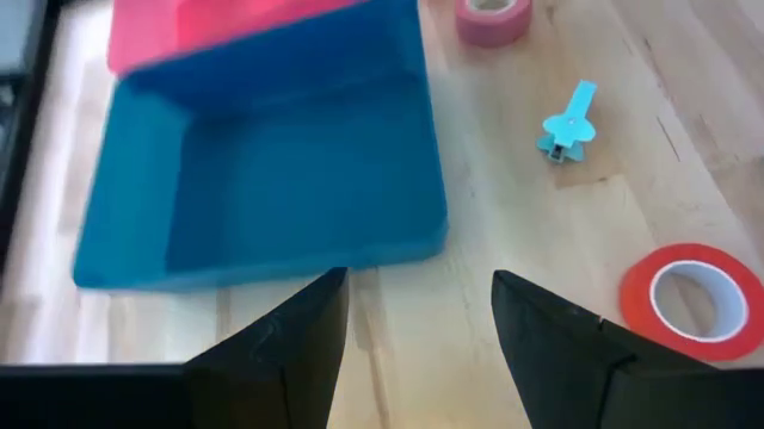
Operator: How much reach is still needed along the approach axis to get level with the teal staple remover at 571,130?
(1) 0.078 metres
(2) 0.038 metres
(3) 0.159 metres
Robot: (3) 0.159 metres
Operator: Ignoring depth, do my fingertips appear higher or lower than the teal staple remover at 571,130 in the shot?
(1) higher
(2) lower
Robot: (2) lower
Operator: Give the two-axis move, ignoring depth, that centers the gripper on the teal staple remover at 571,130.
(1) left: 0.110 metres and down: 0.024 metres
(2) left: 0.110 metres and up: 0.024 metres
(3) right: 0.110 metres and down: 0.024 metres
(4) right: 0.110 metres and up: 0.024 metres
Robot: (4) right: 0.110 metres and up: 0.024 metres
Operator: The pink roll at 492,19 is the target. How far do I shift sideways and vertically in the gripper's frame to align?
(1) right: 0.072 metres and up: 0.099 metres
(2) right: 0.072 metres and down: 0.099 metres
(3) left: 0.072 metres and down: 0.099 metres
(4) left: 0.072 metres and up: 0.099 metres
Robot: (1) right: 0.072 metres and up: 0.099 metres
